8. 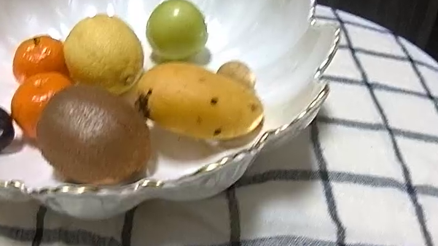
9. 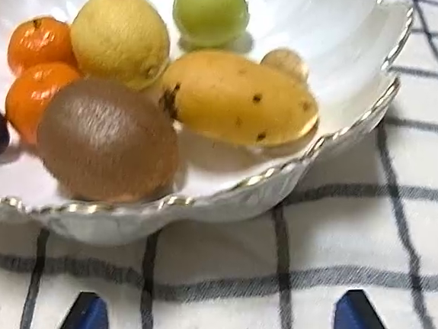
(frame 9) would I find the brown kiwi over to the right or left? Left.
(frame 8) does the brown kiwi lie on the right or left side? Left.
